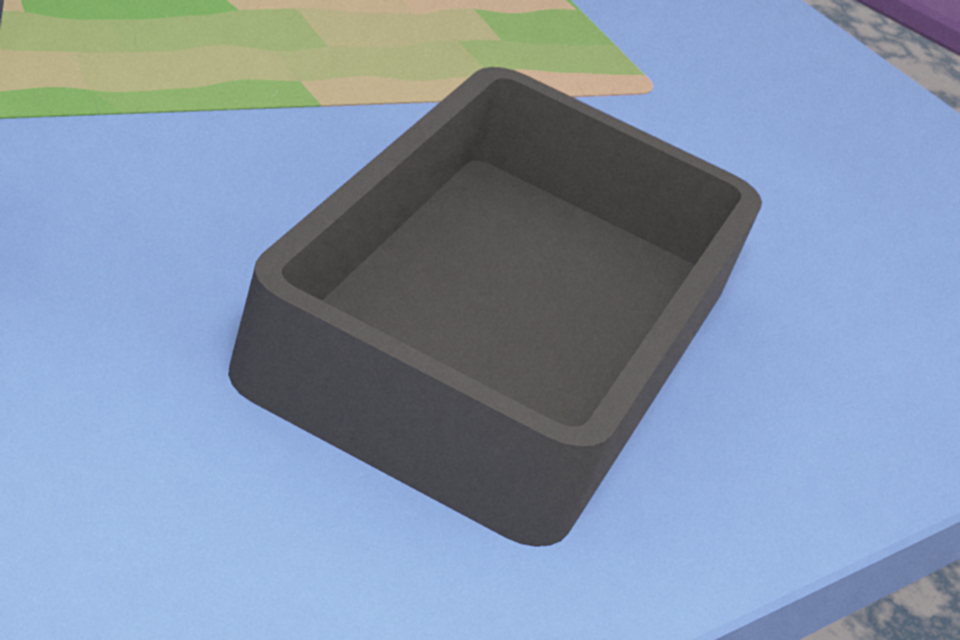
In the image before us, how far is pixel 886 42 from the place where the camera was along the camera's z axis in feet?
9.281

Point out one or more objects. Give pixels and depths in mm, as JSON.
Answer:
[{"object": "tray", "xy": [499, 291], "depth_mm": 572}]

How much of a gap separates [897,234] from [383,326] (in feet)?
0.819

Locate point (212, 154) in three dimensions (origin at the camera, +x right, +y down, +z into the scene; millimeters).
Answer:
(-92, -57, 593)

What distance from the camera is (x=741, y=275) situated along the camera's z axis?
62.9 cm

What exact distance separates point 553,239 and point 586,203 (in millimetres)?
27

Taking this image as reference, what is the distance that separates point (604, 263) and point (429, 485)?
14.8 cm

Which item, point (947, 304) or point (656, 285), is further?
point (947, 304)

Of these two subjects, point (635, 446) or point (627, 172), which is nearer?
point (635, 446)

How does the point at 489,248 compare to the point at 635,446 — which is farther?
the point at 489,248

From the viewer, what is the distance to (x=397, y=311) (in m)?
0.547

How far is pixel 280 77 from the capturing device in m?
0.646

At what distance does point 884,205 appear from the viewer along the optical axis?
2.312ft

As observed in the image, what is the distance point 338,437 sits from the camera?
0.490m

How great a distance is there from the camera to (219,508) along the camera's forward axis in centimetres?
46.0

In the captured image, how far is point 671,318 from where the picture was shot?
1.713 feet

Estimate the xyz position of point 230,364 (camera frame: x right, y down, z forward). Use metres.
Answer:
(-0.072, 0.013, 0.502)
